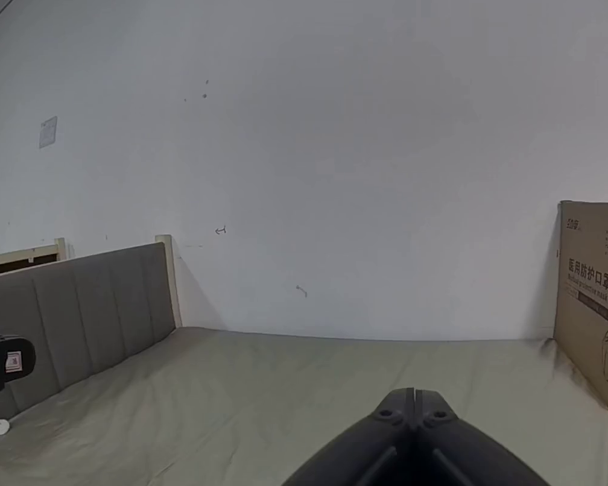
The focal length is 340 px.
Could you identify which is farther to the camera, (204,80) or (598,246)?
(204,80)

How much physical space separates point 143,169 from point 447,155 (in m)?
1.302

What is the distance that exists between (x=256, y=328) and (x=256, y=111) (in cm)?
83.9

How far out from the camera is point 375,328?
1195 millimetres

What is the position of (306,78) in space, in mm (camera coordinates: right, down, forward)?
(-19, -601, 1191)

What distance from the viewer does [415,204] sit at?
1.100m

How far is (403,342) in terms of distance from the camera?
1113 millimetres

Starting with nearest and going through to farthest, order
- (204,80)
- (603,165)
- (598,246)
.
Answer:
(598,246)
(603,165)
(204,80)

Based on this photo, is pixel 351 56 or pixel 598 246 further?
pixel 351 56

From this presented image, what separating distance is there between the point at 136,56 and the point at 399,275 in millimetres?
1639

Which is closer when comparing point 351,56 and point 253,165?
point 351,56

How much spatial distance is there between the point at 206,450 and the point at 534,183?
1.207 metres

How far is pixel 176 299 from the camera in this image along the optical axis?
4.856 feet

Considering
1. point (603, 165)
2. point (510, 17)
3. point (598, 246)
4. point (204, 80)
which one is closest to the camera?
point (598, 246)

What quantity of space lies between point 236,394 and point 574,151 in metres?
1.307

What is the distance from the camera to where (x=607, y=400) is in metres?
0.530

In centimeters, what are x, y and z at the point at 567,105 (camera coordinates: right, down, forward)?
(86.5, -49.6, 86.6)

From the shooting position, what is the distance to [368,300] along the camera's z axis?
119.3 cm

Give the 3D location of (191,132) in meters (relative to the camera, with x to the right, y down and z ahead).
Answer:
(-0.494, -0.453, 1.389)

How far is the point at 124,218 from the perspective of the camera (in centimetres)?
157.0

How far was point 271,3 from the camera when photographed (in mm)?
1219

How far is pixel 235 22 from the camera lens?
1.281 m

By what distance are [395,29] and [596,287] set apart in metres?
1.087
